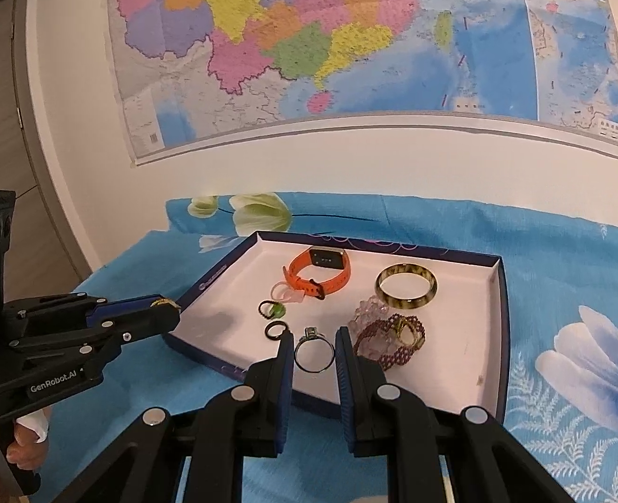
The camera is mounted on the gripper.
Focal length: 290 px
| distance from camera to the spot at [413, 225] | 35 cm |
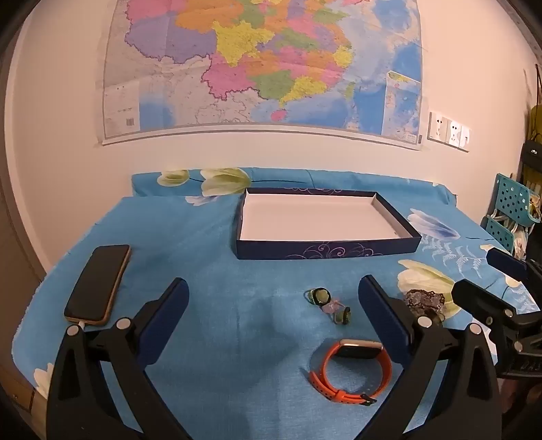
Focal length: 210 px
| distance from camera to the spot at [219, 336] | 18 cm |
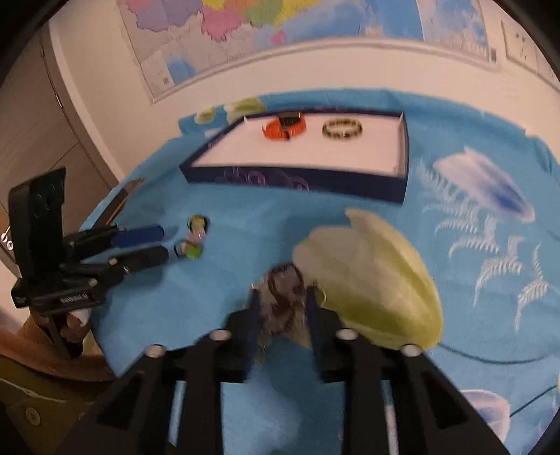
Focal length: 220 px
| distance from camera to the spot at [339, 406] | 9 cm |
